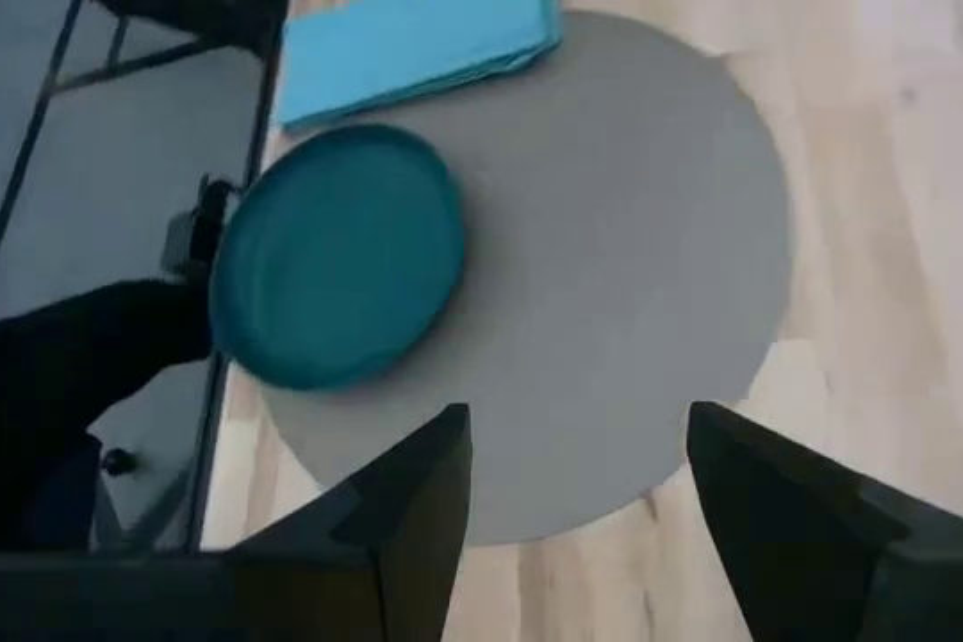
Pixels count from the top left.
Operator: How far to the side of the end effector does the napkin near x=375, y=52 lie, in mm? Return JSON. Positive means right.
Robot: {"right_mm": -132}
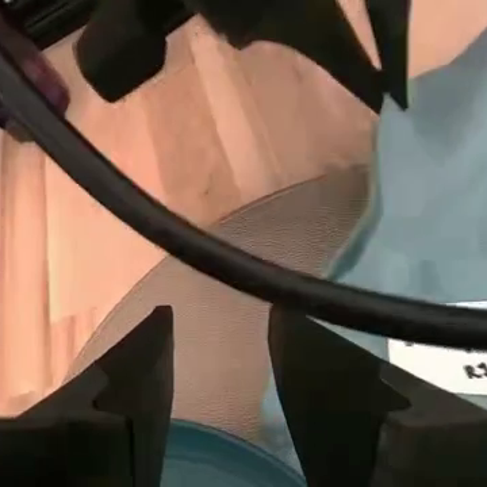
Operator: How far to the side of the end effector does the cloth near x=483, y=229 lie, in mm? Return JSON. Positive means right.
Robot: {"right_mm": 113}
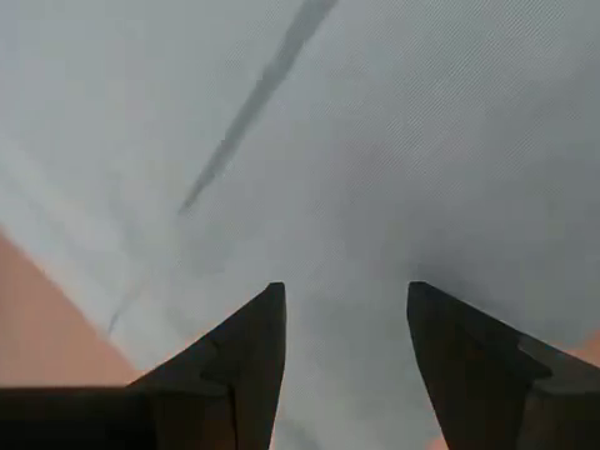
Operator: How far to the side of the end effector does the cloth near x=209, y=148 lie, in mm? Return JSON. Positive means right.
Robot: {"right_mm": -44}
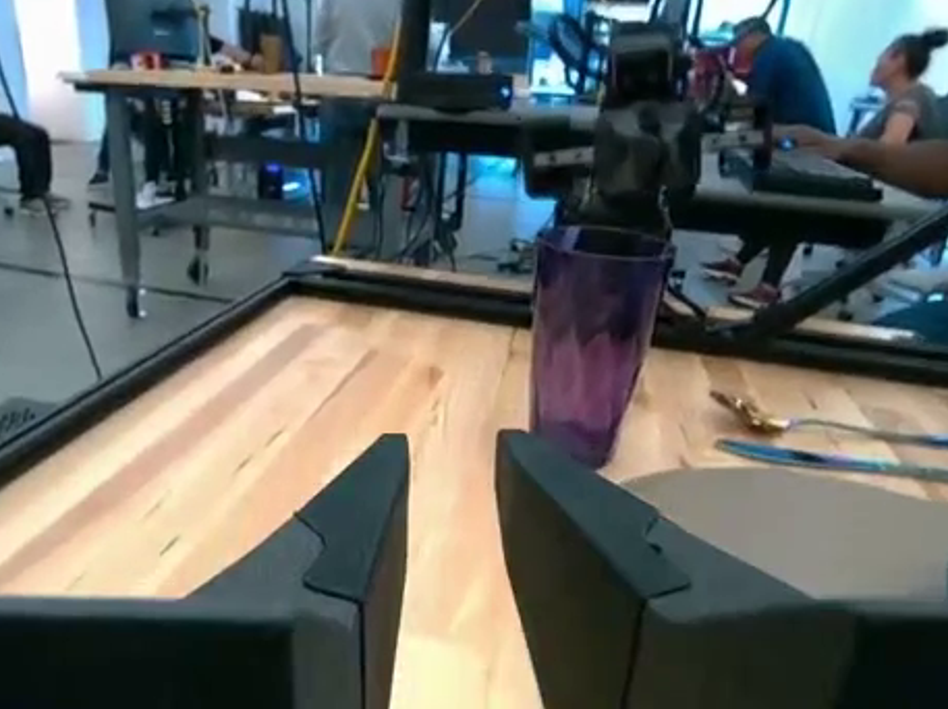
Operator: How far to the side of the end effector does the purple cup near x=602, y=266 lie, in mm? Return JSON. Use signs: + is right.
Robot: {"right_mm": 116}
